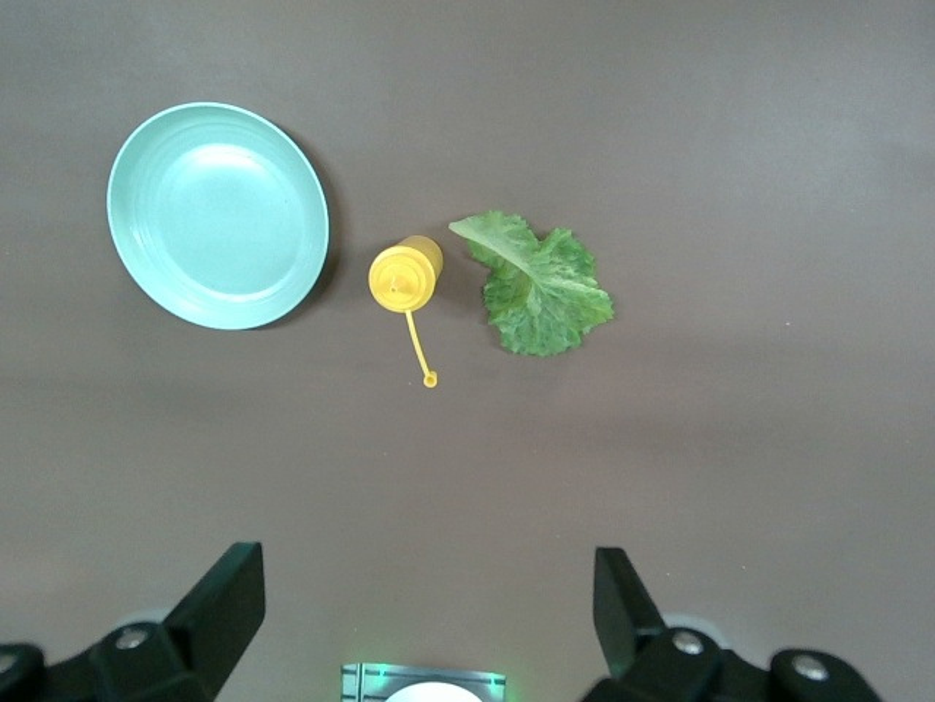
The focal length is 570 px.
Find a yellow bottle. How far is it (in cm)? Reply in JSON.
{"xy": [403, 271], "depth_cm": 39.1}
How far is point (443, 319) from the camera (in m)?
0.56
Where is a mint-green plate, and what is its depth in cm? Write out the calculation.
Location: (215, 201)
Endpoints: (134, 131), (301, 299)
Apparent size = √((301 − 134)² + (299 − 131)²) = 237 px
True size ≈ 19.9 cm
Depth = focal length × true size / apparent size = 570 × 19.9 / 237 = 47.9 cm
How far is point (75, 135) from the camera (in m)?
0.51
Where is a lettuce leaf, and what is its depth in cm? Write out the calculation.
Location: (544, 299)
Endpoints: (510, 215), (566, 349)
Apparent size = √((566 − 510)² + (349 − 215)²) = 145 px
True size ≈ 13.8 cm
Depth = focal length × true size / apparent size = 570 × 13.8 / 145 = 54.2 cm
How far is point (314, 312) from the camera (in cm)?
55.4
